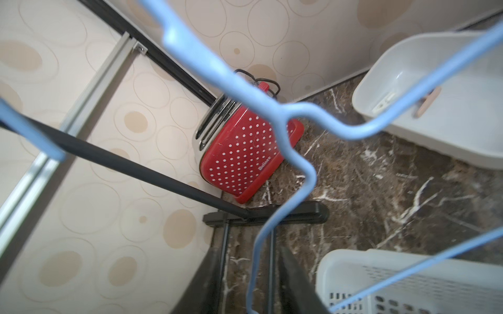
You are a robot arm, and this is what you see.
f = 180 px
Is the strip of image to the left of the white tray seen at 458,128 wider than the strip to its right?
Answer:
yes
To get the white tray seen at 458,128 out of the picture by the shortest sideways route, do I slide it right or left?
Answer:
right
